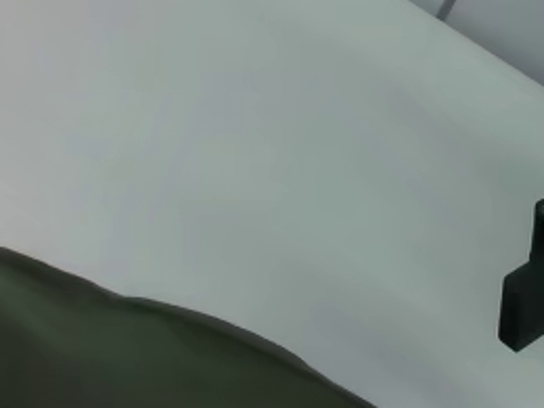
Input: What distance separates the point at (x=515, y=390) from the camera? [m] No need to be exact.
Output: 0.50 meters, roughly.
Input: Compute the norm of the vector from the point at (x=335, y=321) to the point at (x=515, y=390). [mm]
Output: The distance is about 79 millimeters.
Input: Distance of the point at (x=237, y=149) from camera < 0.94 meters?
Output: Yes.
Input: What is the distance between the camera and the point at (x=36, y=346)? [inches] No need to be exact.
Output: 13 inches or so.
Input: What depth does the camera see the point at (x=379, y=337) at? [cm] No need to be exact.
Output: Approximately 49 centimeters.
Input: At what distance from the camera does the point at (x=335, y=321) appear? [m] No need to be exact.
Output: About 0.49 meters from the camera.
